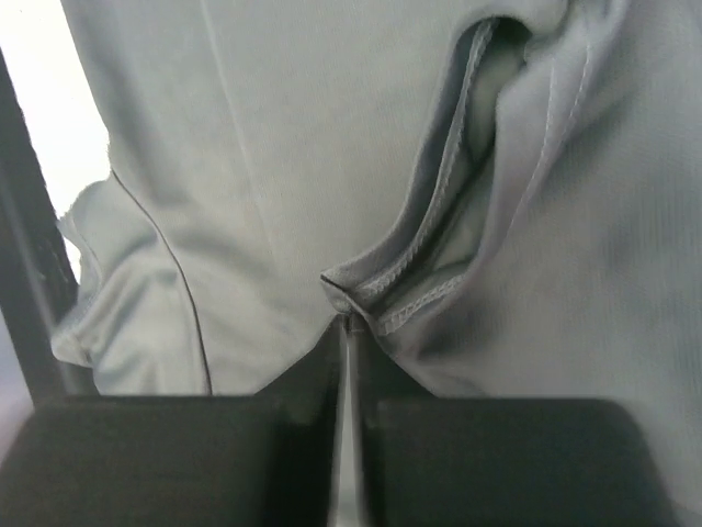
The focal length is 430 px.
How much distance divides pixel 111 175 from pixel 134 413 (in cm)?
24.1

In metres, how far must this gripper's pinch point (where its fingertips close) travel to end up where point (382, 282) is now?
0.02

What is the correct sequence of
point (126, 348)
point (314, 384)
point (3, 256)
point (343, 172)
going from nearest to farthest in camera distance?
point (314, 384) < point (343, 172) < point (126, 348) < point (3, 256)

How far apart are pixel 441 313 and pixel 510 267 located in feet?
0.10

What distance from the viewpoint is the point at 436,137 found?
0.15 metres

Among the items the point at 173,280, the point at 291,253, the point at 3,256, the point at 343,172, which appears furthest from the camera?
the point at 3,256

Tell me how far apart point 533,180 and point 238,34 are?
139mm

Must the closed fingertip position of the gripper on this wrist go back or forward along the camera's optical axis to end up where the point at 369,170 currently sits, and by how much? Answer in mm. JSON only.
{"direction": "forward", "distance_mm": 19}

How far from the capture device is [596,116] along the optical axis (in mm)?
126

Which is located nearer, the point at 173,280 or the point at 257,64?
the point at 257,64

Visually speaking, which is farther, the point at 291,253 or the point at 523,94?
the point at 291,253

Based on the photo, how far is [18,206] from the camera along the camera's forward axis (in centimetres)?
30.5

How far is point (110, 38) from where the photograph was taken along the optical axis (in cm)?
22.5

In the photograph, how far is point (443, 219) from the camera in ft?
0.49

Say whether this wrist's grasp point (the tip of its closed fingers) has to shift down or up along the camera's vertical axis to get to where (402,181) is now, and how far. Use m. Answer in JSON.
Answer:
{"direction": "up", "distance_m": 0.052}

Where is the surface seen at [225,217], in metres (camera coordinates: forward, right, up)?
(0.208, -0.061, 0.024)

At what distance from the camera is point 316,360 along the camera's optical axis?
0.10 m

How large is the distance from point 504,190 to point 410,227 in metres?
0.04

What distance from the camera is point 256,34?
181 mm

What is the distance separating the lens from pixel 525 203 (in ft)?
0.45

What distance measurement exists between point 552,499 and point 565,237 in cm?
12.4

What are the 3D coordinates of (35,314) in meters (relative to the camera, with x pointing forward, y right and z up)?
(0.322, -0.238, -0.035)

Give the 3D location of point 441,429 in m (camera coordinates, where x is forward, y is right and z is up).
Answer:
(0.032, 0.007, -0.012)

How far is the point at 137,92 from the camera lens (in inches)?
8.78

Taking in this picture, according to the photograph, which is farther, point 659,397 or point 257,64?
point 257,64

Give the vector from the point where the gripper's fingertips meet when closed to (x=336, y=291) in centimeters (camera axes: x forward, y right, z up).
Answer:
(1.9, -0.5, 1.0)

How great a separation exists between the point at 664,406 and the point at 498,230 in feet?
0.24
